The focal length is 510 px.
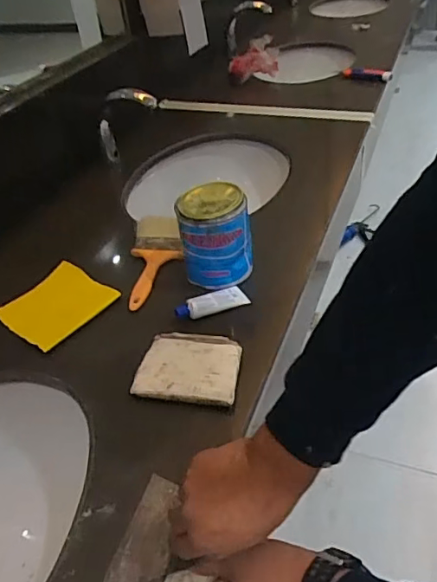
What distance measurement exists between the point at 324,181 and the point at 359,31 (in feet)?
3.118

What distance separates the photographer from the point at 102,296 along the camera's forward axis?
0.783 metres

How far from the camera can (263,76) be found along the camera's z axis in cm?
152.4

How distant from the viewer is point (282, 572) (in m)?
0.427

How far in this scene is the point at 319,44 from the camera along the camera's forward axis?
1.811 metres

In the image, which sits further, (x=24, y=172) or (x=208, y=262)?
(x=24, y=172)

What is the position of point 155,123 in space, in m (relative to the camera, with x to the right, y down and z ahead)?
(-0.166, -0.441, 1.326)

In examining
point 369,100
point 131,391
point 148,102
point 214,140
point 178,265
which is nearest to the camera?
point 131,391

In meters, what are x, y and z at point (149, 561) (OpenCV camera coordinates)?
(-0.066, 0.259, 0.496)

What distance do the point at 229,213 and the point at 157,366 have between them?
0.237m

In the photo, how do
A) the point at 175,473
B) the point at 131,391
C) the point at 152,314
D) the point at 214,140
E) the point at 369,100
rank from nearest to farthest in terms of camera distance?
the point at 175,473 < the point at 131,391 < the point at 152,314 < the point at 214,140 < the point at 369,100

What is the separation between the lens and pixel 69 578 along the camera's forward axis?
1.603ft

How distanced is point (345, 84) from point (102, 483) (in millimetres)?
1352

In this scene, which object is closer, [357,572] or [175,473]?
[357,572]

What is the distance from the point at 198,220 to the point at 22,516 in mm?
478

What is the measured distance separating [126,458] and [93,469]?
0.038 metres

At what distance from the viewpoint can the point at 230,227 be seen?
727 mm

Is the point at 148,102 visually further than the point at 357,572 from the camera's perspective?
Yes

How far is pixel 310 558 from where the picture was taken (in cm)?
43.3

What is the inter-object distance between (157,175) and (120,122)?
189 mm

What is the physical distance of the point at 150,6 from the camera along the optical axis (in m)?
1.276

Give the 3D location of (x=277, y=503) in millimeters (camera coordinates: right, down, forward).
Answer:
(46, 166, 400)

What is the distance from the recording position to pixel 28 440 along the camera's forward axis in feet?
2.459
